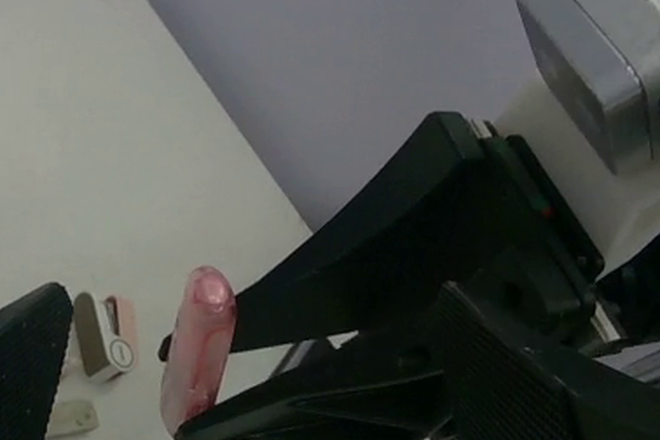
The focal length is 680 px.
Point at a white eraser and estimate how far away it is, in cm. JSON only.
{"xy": [70, 414], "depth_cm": 43.3}
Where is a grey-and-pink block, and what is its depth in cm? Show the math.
Location: (109, 336)
Edge pixels: (104, 299), (104, 379)
Apparent size = 379 - 299 = 80 px
Real size ≈ 5.8 cm
Distance from the camera = focal length * real size / apparent size = 680 * 5.8 / 80 = 49.3 cm
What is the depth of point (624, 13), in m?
0.152
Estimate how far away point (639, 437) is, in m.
0.074
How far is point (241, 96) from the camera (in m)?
0.892
